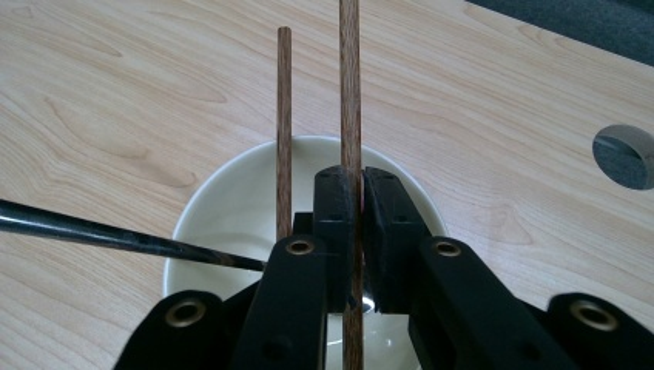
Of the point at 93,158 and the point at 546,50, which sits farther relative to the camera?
the point at 546,50

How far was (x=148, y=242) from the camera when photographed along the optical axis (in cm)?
13.3

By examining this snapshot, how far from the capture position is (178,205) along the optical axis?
0.22 m

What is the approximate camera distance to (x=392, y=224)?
0.252 ft

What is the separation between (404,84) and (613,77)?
16.1 centimetres

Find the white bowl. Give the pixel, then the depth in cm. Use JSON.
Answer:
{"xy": [230, 208], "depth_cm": 16.9}

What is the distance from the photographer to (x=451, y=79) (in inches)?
10.11

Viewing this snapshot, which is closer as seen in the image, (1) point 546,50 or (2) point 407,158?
(2) point 407,158

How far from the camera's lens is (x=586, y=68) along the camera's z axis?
0.851 feet

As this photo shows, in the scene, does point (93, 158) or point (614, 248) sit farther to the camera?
point (93, 158)

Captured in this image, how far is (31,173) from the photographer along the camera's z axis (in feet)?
0.76

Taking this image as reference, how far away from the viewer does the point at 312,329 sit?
0.173 feet

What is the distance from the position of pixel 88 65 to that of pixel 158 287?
189mm

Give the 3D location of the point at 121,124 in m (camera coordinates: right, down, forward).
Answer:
(-0.151, -0.045, 0.245)

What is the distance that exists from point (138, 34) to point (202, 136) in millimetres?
115

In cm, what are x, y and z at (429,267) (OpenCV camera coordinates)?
(2.1, 1.7, 6.8)

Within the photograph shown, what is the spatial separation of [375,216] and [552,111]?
23.2 cm

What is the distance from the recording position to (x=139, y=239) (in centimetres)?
13.1
